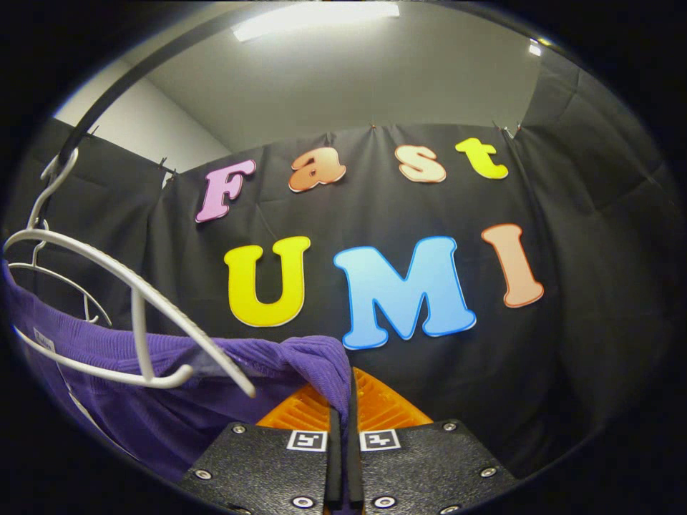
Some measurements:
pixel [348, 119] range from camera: 75.2 in
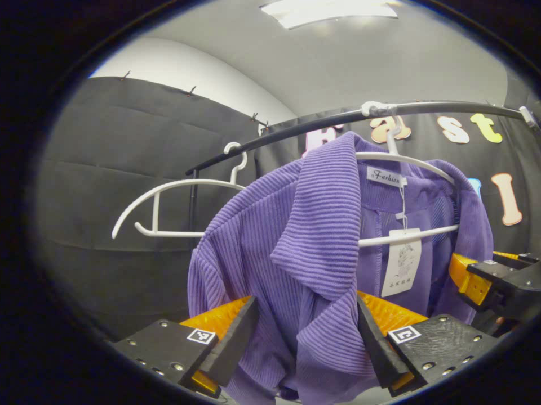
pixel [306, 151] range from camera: 40.1 in
